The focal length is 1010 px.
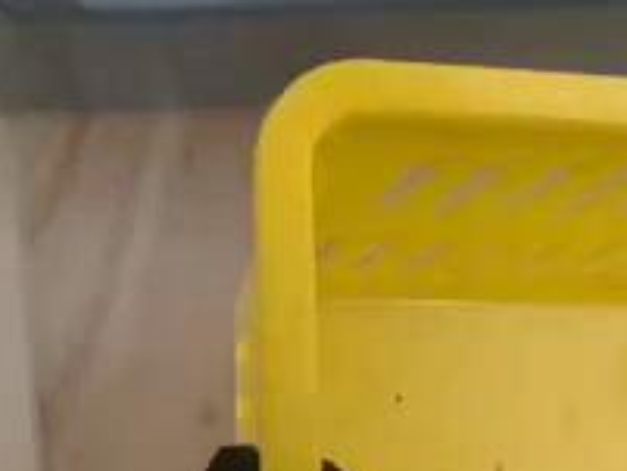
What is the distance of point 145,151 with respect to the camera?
0.186 m

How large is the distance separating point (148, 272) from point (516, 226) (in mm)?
75

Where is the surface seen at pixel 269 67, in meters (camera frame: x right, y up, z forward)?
(-0.007, 0.026, 0.163)

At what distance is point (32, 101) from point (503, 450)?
0.330 feet

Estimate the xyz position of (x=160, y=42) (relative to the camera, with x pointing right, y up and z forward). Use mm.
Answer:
(-22, 27, 145)

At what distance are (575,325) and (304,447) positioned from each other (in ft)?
0.341

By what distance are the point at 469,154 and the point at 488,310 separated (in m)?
0.072

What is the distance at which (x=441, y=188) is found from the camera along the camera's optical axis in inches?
4.59

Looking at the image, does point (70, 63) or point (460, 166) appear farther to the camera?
point (70, 63)

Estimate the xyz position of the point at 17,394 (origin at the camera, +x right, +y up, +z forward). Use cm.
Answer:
(-5.4, -2.9, 17.6)

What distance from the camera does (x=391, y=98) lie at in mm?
92

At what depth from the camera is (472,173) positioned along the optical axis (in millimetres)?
111

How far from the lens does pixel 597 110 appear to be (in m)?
0.098

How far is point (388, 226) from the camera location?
13.0cm

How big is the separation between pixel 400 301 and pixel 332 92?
8.2 centimetres

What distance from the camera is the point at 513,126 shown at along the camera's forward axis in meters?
0.098

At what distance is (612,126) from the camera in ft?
0.326

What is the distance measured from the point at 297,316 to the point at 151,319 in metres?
0.100

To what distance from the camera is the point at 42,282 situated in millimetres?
180
